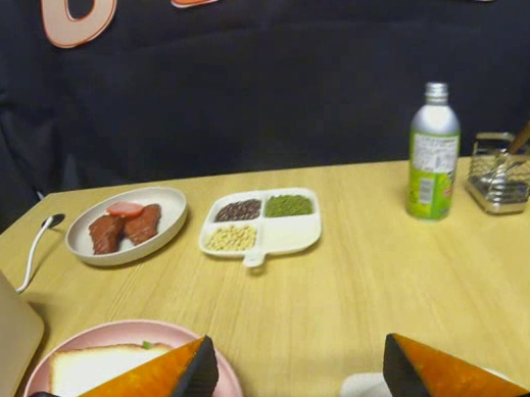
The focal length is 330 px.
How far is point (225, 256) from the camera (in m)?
0.42
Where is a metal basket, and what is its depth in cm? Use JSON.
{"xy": [501, 172], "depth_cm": 41.4}
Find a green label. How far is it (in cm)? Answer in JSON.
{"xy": [434, 154], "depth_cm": 39.4}
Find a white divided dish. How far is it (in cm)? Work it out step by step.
Position in the image: (259, 221)
Edge pixels: (200, 234), (321, 223)
Size in the image = √((321 − 200)² + (234 − 223)²) = 121 px
Physical size ≈ 17.2 cm
Depth = focal length × physical size ÷ size in the image = 330 × 17.2 ÷ 121 = 46.9 cm
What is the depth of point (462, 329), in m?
0.28
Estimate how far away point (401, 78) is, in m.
0.62
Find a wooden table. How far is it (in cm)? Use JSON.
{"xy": [455, 285], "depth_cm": 33.5}
